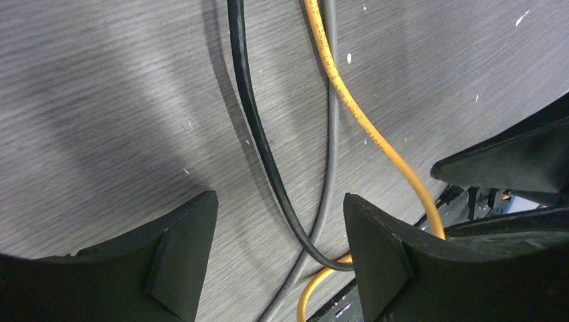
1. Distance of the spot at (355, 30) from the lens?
Approximately 17.0 centimeters.
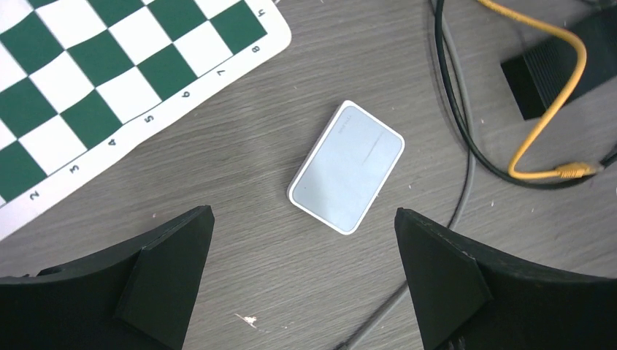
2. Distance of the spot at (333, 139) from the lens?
Approximately 27.5 centimeters.
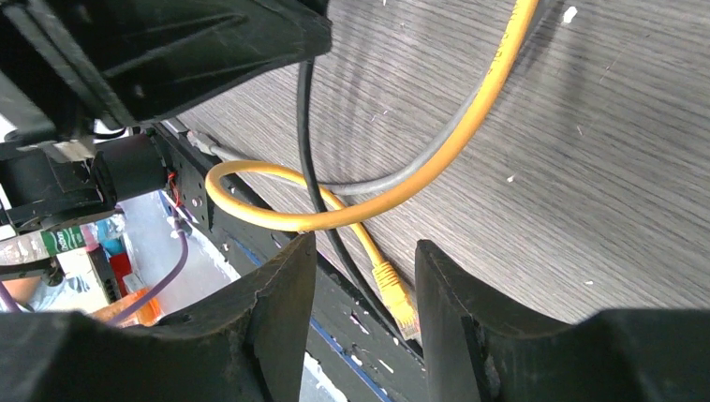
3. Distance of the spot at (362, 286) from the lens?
Approximately 25.8 centimeters.
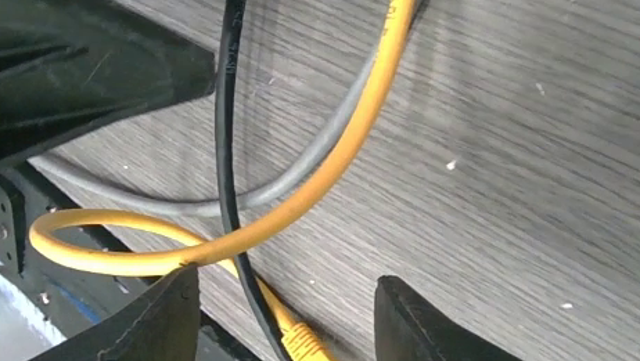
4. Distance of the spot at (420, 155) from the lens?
Approximately 18.0 centimeters.
